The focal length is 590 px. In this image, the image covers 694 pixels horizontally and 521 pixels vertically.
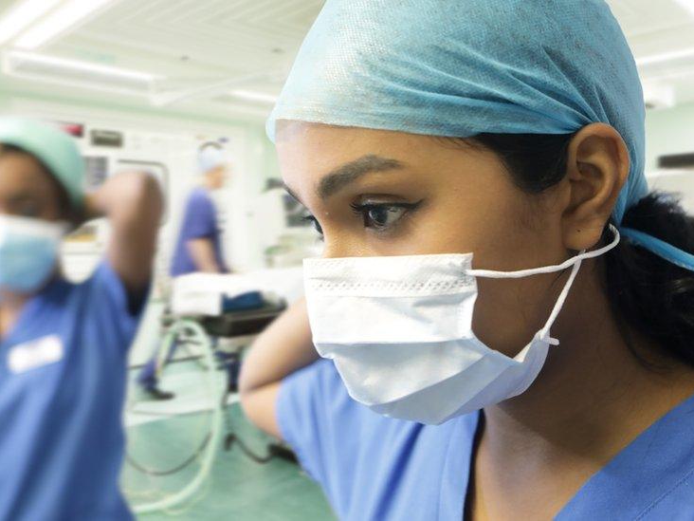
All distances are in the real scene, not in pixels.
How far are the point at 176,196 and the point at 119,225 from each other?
4.60 meters

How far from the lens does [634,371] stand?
2.12ft

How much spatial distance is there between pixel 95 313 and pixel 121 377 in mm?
138

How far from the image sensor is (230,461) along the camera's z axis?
3.08m

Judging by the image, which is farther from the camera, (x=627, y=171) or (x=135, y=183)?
(x=135, y=183)

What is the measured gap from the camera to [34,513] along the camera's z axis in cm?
103

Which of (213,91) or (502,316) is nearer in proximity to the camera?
(502,316)

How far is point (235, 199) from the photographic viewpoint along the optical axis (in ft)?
22.4

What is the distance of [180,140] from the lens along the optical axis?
20.2 ft

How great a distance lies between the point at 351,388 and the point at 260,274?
2397mm

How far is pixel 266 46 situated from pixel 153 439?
2648 mm

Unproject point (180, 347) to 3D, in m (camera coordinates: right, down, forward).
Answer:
(-0.99, 0.52, 3.47)

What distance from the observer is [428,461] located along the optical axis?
0.75 m

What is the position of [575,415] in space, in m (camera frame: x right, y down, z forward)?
(0.25, 0.17, 0.65)

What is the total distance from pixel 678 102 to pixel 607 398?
732cm

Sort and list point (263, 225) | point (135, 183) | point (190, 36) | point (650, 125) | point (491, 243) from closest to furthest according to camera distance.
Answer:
point (491, 243) → point (135, 183) → point (190, 36) → point (263, 225) → point (650, 125)

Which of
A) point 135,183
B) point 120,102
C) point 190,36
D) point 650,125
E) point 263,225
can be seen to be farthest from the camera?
point 650,125

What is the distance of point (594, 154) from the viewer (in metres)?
0.59

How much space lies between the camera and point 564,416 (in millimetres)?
651

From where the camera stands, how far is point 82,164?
1.24 meters

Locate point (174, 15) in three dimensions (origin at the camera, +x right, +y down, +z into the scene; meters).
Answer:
(-0.99, -1.41, 3.36)

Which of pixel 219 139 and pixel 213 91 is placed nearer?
pixel 213 91

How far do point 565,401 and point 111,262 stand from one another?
93 centimetres
